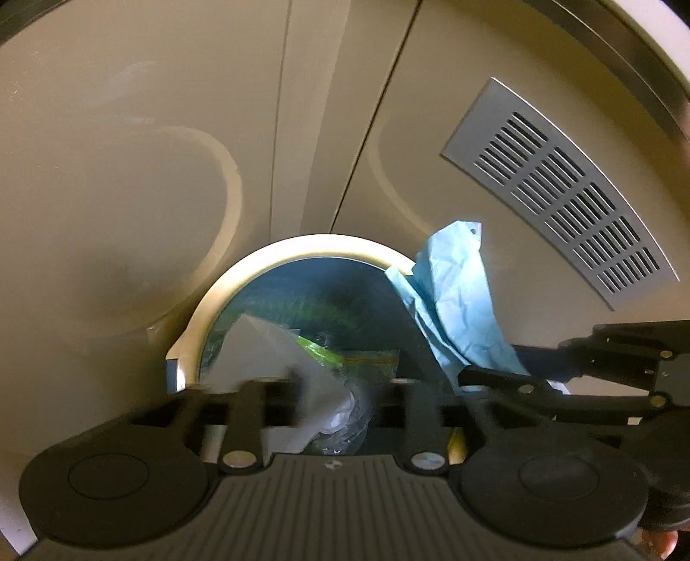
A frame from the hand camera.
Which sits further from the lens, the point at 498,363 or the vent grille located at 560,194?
The vent grille located at 560,194.
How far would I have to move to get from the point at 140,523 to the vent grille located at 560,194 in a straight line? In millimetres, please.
Approx. 273 millimetres.
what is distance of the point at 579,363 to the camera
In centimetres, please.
Approx. 15.4 centimetres.
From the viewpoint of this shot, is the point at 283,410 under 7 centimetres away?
No.
